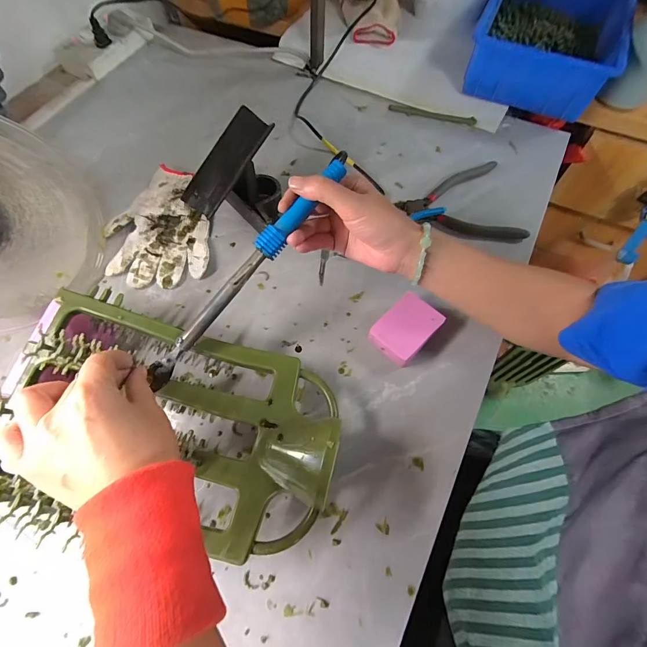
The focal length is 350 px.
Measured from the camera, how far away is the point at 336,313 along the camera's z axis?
1.406ft

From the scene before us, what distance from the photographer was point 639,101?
0.548 meters

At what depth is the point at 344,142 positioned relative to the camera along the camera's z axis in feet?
1.815

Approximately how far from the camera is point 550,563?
23.5 cm

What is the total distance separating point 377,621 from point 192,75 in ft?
2.877

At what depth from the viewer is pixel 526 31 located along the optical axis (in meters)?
0.593

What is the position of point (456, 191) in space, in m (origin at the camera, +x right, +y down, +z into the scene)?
(0.190, -0.188, 0.498)

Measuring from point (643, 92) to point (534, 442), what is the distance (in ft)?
1.995

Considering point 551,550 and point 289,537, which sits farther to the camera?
point 289,537

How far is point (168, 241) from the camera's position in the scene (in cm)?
47.2

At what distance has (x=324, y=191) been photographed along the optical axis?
1.006ft

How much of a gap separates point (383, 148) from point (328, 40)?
12.55 inches

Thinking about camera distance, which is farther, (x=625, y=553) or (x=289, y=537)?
(x=289, y=537)

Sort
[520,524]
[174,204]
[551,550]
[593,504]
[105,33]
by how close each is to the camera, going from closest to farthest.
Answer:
[593,504], [551,550], [520,524], [174,204], [105,33]

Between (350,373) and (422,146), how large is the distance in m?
0.392

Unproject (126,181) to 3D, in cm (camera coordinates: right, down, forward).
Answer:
(-31.1, -22.3, 54.9)

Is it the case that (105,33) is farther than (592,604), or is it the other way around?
(105,33)

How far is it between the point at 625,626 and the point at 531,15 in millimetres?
856

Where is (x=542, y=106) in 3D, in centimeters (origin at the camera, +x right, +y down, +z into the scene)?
(34.5, -34.1, 54.8)

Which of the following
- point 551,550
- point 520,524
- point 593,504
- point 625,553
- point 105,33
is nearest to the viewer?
point 625,553

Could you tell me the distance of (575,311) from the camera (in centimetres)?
34.7

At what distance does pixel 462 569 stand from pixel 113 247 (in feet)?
1.808

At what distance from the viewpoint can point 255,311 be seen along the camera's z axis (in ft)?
1.415
